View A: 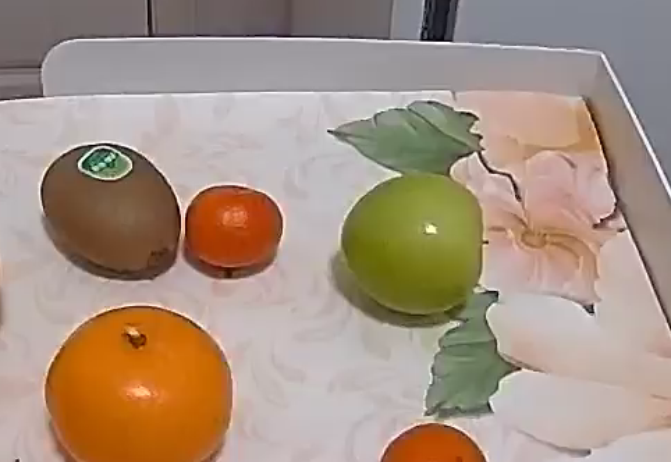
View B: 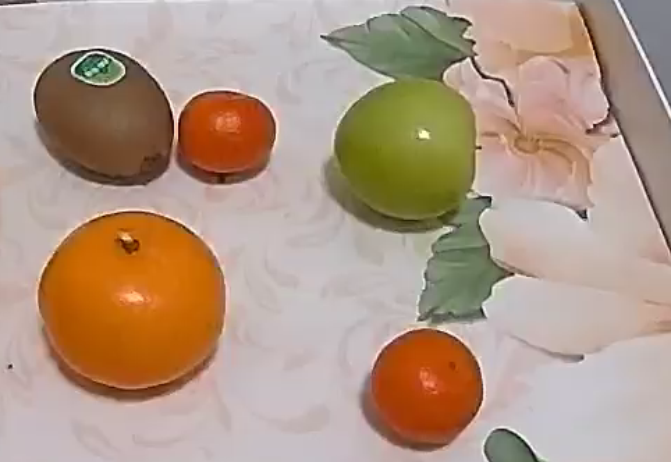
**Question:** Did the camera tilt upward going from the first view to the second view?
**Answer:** no

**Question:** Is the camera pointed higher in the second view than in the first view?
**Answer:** no

